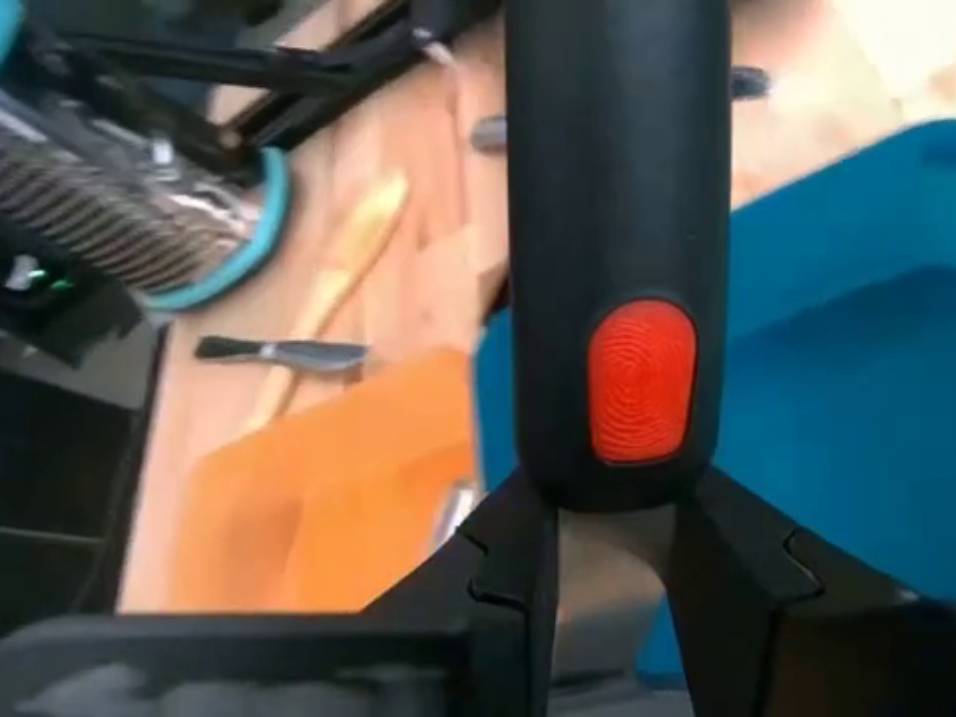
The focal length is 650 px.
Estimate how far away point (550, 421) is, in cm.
8.1
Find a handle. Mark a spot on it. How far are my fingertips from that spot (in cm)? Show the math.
Where the fingertips would meet: at (613, 472), depth ≈ 10.9 cm
Handle: at (616, 86), depth ≈ 6.9 cm
Forward = object depth - fingertip depth = 6.9 - 10.9 = -4.0 cm
Right of the fingertips ≈ -0.4 cm
Down from the fingertips ≈ -4.8 cm
Distance = √(forward² + right² + down²) = √((-4.0)² + (-0.4)² + (-4.8)²) = 6.3 cm
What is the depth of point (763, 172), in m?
0.296
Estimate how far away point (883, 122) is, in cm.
27.5
